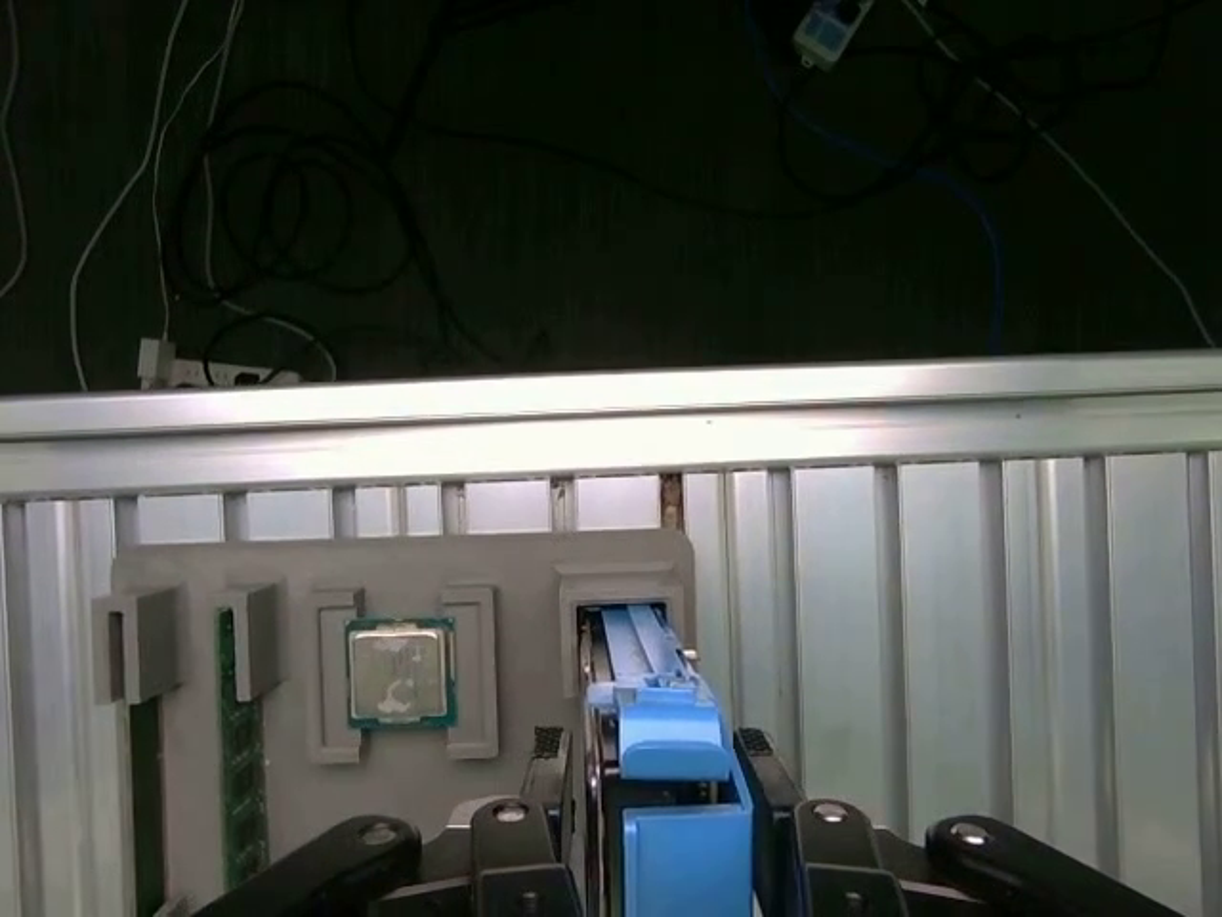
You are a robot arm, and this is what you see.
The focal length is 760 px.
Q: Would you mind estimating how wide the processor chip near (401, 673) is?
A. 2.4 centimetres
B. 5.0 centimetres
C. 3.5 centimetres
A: C.
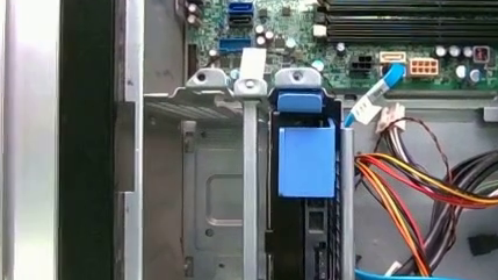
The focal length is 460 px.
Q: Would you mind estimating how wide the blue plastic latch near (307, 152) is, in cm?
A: 2.1 centimetres
